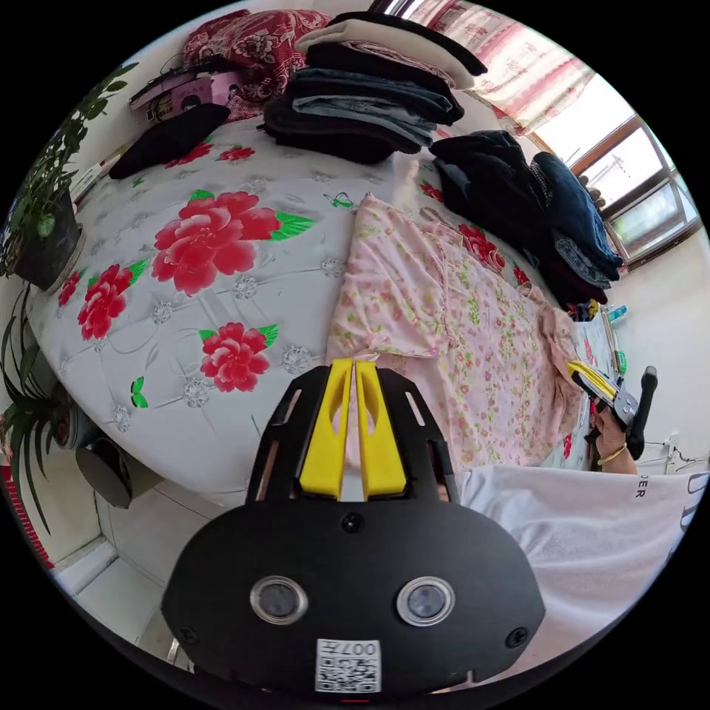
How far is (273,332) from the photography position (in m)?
0.242

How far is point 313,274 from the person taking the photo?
27.4 centimetres

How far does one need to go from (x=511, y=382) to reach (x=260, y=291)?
0.455 meters

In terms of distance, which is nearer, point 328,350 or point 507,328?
point 328,350

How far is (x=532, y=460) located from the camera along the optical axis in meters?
0.317

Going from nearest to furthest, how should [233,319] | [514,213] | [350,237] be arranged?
[233,319] → [350,237] → [514,213]

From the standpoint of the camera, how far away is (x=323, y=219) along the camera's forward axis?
0.987ft

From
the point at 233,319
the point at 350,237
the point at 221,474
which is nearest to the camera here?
the point at 221,474

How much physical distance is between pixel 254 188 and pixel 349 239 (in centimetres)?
21.6

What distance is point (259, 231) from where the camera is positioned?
0.263 metres

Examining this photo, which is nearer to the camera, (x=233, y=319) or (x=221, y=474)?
(x=221, y=474)

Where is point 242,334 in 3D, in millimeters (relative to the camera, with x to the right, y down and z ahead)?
(-140, -33, 230)

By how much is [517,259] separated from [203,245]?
0.773 m

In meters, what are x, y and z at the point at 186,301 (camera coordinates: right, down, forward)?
(-0.229, -0.080, 0.215)

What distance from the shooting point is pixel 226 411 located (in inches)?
7.99

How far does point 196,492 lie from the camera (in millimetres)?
169

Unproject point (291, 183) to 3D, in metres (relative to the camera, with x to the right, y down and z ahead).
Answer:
(-0.127, -0.344, 0.303)

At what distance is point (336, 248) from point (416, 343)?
0.613ft

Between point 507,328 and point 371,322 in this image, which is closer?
point 371,322

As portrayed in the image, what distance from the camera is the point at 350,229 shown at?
1.021 feet

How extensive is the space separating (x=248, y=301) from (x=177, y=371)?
126mm

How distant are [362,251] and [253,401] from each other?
24.2cm

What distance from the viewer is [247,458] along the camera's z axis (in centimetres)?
19.7
